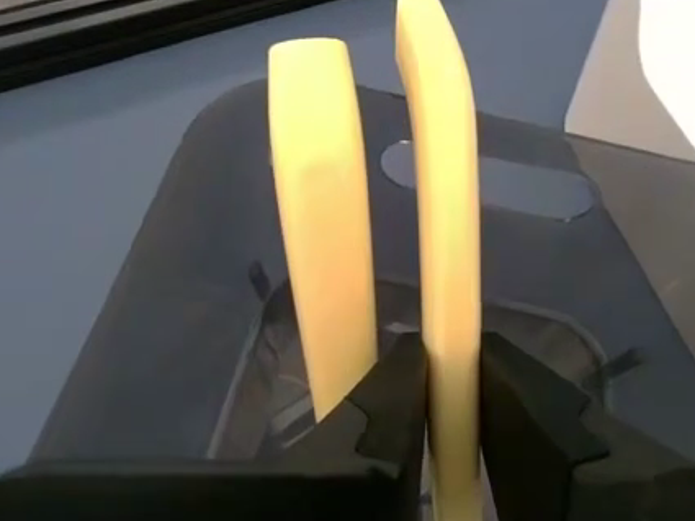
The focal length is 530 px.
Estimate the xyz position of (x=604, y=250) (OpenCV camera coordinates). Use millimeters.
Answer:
(100, -4, 197)

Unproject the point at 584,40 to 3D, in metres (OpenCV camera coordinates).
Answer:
(0.118, -0.110, 0.252)

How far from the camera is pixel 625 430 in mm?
62

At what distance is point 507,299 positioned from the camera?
7.42 inches

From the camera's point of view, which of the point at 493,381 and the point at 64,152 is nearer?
the point at 493,381

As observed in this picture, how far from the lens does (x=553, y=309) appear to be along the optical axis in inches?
7.34

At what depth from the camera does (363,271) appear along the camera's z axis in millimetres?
110

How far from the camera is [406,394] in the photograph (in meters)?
0.076

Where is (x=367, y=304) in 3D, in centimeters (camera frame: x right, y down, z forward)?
(0.4, 0.9, 11.0)

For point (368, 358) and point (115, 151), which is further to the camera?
point (115, 151)

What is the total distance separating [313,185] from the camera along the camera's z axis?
4.26 inches

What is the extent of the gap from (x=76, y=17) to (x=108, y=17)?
0.043 ft

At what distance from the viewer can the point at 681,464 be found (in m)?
0.056

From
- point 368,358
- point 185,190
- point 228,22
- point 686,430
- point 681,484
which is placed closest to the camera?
point 681,484

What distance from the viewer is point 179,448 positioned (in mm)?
167

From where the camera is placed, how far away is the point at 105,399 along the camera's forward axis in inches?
6.81

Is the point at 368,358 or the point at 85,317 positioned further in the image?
the point at 85,317

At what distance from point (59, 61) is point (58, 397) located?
0.139 metres

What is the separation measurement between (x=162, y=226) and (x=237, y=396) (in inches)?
2.74

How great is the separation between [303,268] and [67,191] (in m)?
0.139

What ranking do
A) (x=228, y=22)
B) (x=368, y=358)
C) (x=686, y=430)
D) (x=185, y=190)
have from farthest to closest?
(x=228, y=22) > (x=185, y=190) > (x=686, y=430) > (x=368, y=358)
